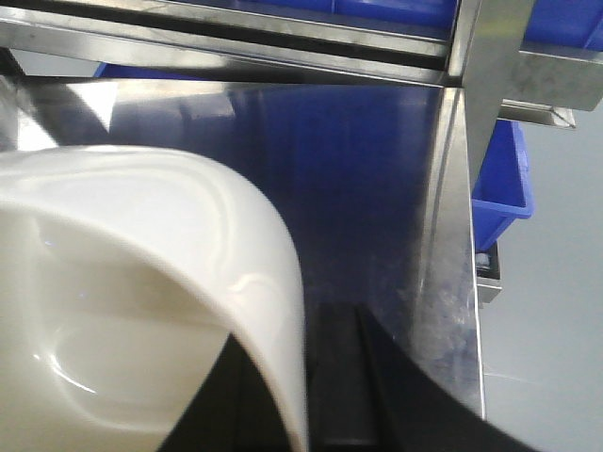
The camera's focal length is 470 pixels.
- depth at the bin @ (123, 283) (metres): 0.166
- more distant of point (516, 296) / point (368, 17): point (516, 296)
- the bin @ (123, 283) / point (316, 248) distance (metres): 0.215
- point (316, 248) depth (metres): 0.368
